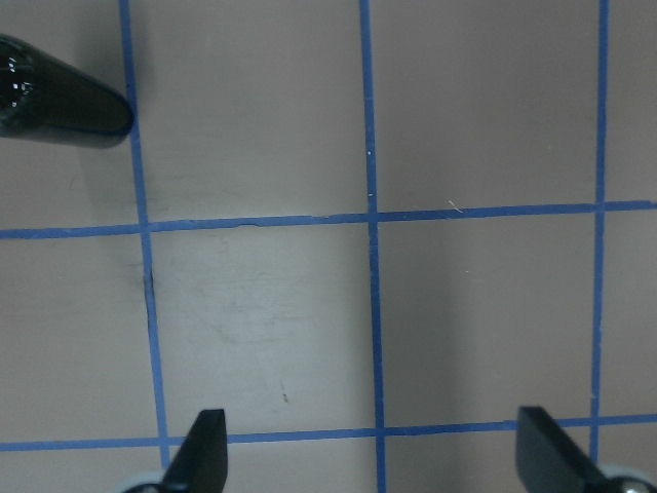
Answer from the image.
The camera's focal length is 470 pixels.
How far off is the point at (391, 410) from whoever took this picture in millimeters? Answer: approx. 526 mm
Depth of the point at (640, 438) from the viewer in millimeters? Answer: approx. 534 mm
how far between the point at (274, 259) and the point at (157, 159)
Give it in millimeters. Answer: approx. 158 mm
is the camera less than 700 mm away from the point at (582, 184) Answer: yes
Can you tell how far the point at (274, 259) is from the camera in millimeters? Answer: approx. 503 mm
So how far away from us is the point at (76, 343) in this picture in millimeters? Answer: approx. 511 mm
